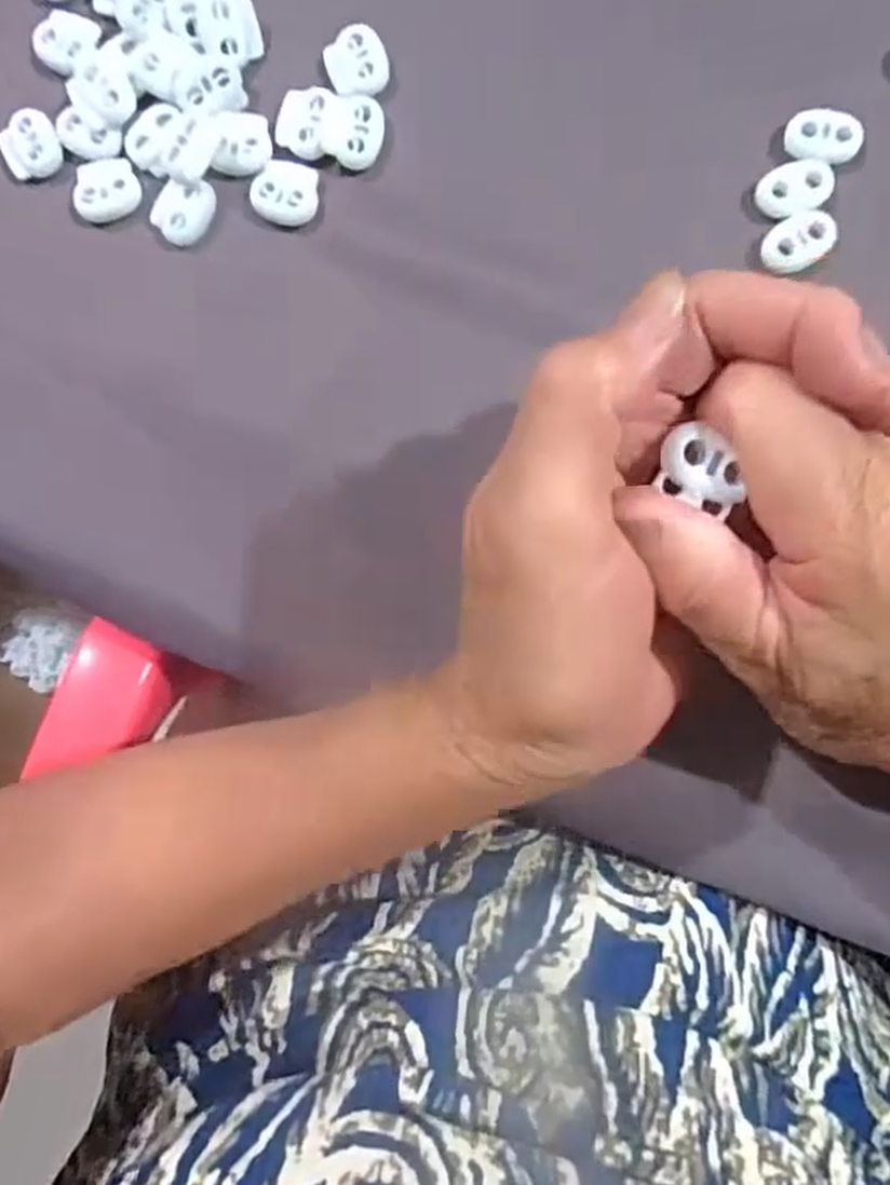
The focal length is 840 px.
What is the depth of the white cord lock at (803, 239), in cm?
25.6
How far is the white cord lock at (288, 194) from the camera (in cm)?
27.2
